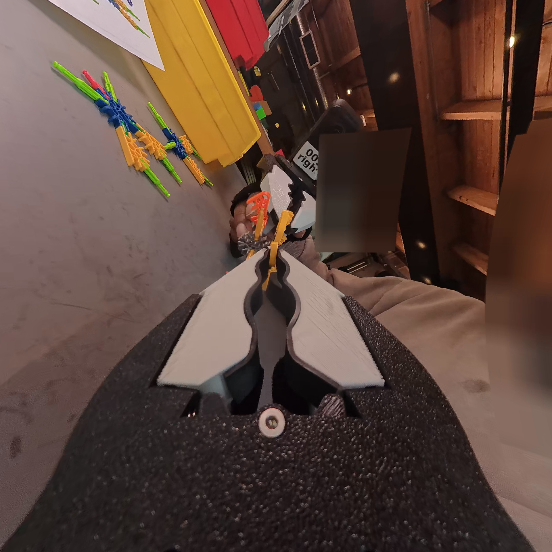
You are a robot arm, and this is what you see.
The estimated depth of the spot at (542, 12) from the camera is 181.8 cm.
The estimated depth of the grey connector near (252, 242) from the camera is 15.5 cm.
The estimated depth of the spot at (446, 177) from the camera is 385.3 cm.
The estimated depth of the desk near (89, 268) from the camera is 12.4 cm.
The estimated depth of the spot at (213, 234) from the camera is 30.0 cm.
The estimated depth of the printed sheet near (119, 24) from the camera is 23.5 cm.
